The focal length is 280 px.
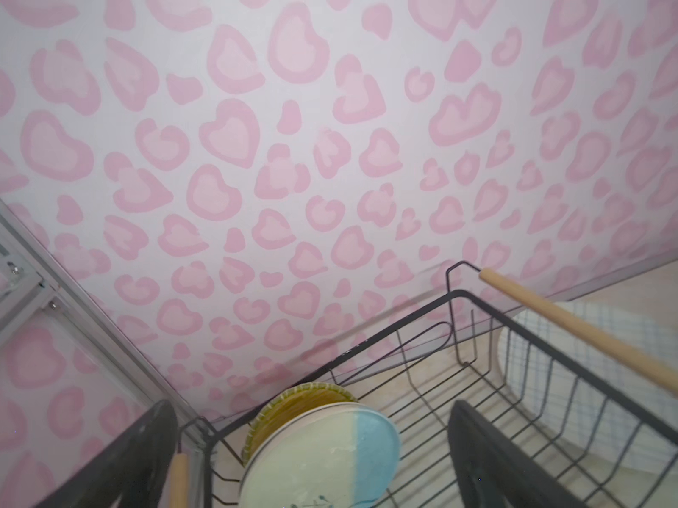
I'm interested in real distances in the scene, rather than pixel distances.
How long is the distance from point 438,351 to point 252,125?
0.490 m

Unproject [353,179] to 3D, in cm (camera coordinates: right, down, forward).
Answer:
(1.8, -9.9, 40.9)

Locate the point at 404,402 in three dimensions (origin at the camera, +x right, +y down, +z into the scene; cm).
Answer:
(10.9, 23.7, 50.1)

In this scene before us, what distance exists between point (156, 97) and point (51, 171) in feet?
0.509

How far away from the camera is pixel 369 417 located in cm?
34.7

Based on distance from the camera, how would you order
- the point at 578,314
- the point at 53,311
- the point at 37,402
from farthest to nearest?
the point at 578,314
the point at 53,311
the point at 37,402

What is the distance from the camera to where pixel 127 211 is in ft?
1.133

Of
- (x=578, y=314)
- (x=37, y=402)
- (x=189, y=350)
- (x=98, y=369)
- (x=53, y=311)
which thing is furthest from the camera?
(x=578, y=314)

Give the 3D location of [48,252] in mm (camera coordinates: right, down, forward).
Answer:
(-388, -1, 339)

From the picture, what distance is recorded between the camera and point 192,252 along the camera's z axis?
394mm

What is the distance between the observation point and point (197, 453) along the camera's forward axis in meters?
0.537

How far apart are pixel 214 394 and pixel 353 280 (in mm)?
345

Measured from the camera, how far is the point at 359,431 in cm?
34.7

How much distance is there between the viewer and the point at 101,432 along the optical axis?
0.370 meters

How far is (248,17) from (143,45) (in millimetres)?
114

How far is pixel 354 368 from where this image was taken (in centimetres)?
58.2

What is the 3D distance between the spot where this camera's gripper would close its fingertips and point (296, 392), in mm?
309

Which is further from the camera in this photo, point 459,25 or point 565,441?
point 565,441

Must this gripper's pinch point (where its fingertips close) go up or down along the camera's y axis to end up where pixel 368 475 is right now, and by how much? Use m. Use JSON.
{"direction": "down", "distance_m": 0.220}

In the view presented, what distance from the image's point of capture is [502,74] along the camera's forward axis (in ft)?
1.305

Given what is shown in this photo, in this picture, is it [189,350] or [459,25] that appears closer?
[459,25]

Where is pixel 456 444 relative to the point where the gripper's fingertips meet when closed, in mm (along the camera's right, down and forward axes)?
(48, 5, 0)

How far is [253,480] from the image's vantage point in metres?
0.312

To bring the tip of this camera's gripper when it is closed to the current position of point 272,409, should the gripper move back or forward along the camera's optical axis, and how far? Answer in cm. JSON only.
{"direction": "forward", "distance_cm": 27.3}

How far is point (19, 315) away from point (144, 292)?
13.6 cm

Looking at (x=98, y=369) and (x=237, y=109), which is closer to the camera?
(x=237, y=109)

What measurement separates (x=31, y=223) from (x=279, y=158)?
324mm
